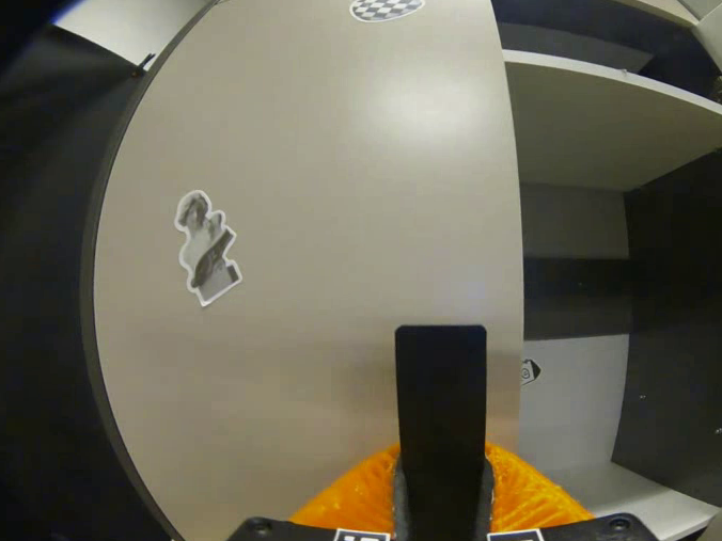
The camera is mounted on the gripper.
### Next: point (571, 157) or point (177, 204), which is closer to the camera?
point (177, 204)

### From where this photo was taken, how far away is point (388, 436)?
14 centimetres

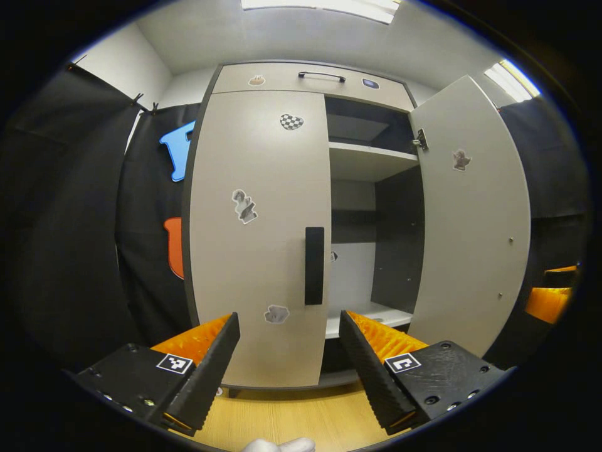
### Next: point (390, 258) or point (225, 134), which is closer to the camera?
point (225, 134)

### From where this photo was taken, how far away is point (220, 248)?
32 centimetres

